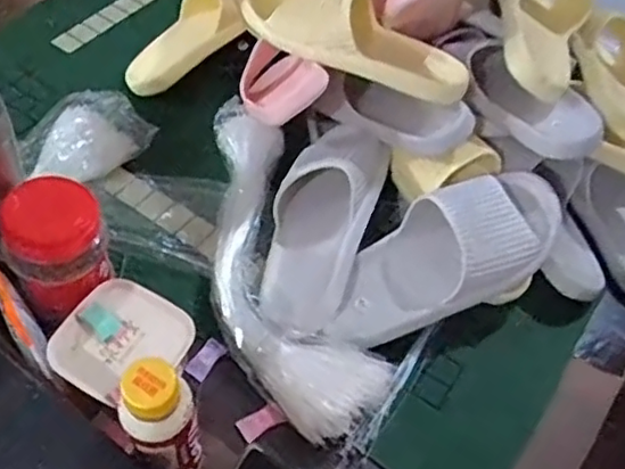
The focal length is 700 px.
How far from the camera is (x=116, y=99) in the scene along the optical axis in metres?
0.858

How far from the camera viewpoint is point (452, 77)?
0.736 metres

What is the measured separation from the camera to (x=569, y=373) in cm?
75.7

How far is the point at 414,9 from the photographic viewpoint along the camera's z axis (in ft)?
2.678

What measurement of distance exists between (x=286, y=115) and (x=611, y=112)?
14.38 inches

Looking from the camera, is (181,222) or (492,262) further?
(181,222)

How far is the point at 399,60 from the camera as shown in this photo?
0.787 metres

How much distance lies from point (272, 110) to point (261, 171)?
70mm

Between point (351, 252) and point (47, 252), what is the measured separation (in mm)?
303

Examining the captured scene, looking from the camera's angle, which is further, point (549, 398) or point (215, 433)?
point (549, 398)

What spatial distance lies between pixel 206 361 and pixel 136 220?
0.636 ft

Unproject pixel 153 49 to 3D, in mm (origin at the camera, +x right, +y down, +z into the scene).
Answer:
(-209, -242, 900)

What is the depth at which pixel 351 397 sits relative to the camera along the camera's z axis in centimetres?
63.9

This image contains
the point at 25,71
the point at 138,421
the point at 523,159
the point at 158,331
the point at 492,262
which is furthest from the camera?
the point at 25,71

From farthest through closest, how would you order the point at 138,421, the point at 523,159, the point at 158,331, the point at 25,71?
the point at 25,71 > the point at 523,159 > the point at 158,331 > the point at 138,421

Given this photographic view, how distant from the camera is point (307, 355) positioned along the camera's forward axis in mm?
663

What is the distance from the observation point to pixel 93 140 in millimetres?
771

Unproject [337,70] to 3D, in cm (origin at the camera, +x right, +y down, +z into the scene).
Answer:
(2.6, -17.4, 73.9)

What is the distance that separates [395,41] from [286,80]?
0.433ft

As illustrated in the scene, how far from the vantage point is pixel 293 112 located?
781mm

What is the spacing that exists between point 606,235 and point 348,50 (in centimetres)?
36.1

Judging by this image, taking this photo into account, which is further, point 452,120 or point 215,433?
point 452,120

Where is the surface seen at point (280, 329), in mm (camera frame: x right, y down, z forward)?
(-31, 92, 676)
